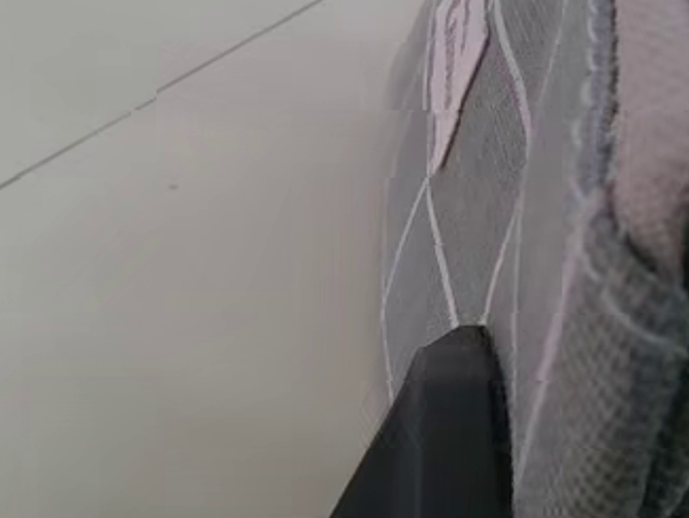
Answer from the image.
Input: Please compare the spot at pixel column 104, row 140 and the spot at pixel column 461, row 132 and say which is nearer to the camera.
Output: spot at pixel column 461, row 132
Input: Which is at less depth: the spot at pixel column 525, row 144 or the spot at pixel column 584, row 72?
Output: spot at pixel column 584, row 72
Input: The spot at pixel column 489, row 85 is how far from the camera, in centimeters? No need to be exact. Just the number.
Output: 12
Input: Give me the depth of the spot at pixel column 491, row 383. (Unit: centimeters) No need to be exact. Just the number.
Output: 7
Input: If I drew a straight line from the spot at pixel column 104, row 140 to the spot at pixel column 491, row 383, how long would it be, in centimeters? No need to be exact. Just the number.
Output: 23
Input: The spot at pixel column 489, row 85 from the spot at pixel column 573, row 514, distance, in centimeters? No need to be exact. Just the number.
Output: 8
